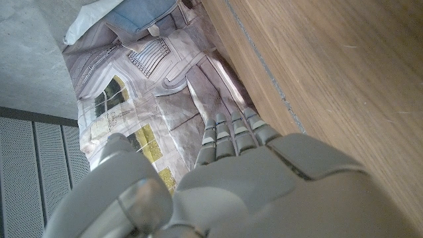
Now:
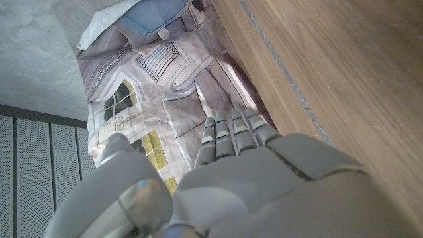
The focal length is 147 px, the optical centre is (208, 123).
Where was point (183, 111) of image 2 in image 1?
[175, 106]
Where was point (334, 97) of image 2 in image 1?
[302, 89]
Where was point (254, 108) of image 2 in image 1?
[242, 102]
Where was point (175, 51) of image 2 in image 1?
[166, 48]
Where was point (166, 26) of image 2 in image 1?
[156, 23]
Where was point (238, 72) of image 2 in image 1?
[227, 68]
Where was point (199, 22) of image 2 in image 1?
[189, 19]
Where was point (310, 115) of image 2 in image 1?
[287, 105]
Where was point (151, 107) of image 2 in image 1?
[143, 103]
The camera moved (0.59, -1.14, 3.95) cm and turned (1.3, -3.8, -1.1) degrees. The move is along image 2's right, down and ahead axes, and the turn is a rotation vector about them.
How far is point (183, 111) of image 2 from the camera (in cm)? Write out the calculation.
Match in image 1: (175, 106)
Lens distortion: small
Corrected for the turn = (175, 106) rotated by (-1.3, 3.8, 1.1) degrees = (185, 109)
Shift in x = 185 − 183 = 2 px, too small to triangulate
Depth ≈ 62.6 cm
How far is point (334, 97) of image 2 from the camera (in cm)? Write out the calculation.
Match in image 1: (302, 89)
Lens distortion: small
Corrected for the turn = (302, 89) rotated by (-1.3, 3.8, 1.1) degrees = (316, 93)
Shift in x = 316 − 334 = -18 px
Pixels from centre = 316 − 208 = 108 px
Depth = (focal length × move right − pixels from centre × move ahead) / shift = (147 × 0.59 − 108 × 3.95) / (-18) = (86.73 − 426.6) / (-18) = -339.87 / (-18) = 18.9 cm
